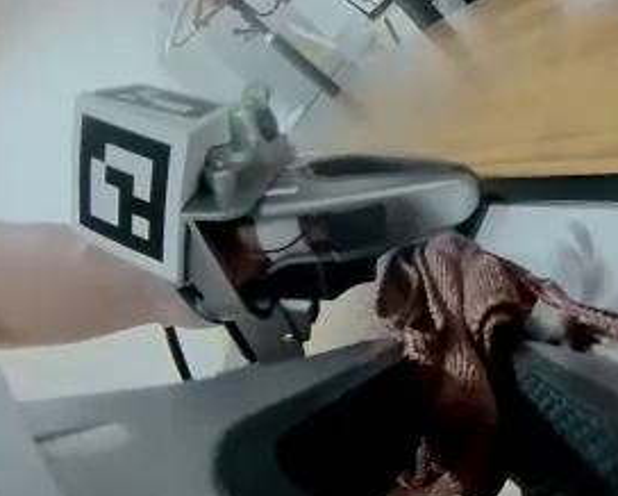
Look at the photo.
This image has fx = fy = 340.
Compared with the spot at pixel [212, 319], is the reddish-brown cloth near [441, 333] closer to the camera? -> Yes.
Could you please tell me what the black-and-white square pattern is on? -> On a white cube.
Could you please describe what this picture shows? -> A blurry close-up shows a grey gripper-like device with a black-and-white marker cube, a person's arm behind it, and a bunched reddish-brown cloth in front of a light background with a wooden-looking surface.
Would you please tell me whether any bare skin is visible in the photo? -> Yes, part of a bare arm is visible.
